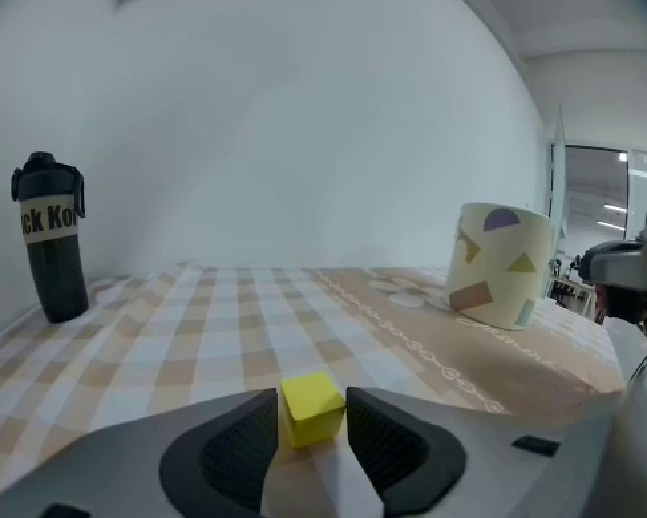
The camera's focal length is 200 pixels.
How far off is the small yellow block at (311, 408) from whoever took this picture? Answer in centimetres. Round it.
Approx. 10 centimetres.
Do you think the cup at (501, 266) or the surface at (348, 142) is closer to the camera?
The cup at (501, 266).
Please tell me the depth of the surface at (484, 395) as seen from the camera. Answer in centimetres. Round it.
Approx. 12 centimetres.
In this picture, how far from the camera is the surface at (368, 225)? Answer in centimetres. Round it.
Approx. 55 centimetres.
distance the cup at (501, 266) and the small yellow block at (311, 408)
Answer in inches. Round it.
Approx. 13 inches.
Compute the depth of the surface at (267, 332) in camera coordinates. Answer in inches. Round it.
Approx. 8 inches.
